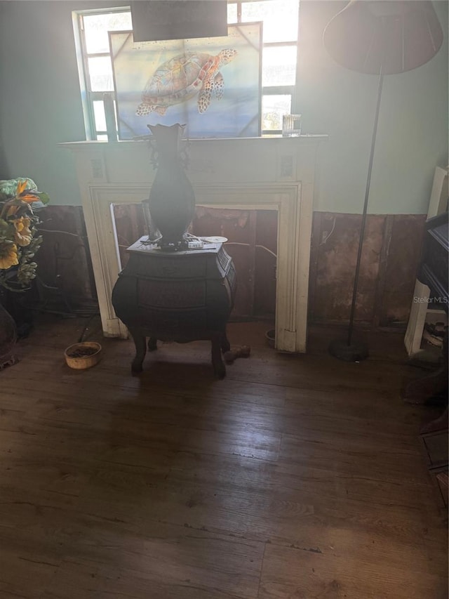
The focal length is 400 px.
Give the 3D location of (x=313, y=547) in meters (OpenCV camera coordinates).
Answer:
(0.31, 0.87, 1.40)

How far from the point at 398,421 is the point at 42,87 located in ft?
9.68

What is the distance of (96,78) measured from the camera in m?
2.61

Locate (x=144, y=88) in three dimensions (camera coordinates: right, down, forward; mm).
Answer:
(-485, -1287, 2426)

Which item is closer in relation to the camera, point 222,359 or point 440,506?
point 440,506

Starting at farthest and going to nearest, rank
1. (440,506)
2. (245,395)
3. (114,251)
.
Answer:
(114,251)
(245,395)
(440,506)

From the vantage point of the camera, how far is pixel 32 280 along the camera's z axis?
10.4 ft

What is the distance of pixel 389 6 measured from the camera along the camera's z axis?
1.89 metres

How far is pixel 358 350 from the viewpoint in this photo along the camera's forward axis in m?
2.48

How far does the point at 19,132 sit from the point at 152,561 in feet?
9.08

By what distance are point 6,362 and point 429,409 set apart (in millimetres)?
2484

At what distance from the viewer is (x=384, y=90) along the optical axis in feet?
7.37

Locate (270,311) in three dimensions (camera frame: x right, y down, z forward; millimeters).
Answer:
(338, 88, 2926)

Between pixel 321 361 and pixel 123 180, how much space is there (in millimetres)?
1648

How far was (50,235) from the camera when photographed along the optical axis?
3.04 meters

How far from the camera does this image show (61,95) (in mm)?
2621

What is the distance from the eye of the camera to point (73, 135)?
8.83 ft

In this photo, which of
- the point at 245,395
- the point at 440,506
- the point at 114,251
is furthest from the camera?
the point at 114,251

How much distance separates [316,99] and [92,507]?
237cm

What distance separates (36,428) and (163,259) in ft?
3.50

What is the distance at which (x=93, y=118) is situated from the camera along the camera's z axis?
270 cm

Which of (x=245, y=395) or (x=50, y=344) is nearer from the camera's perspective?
(x=245, y=395)

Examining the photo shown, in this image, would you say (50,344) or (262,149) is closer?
(262,149)
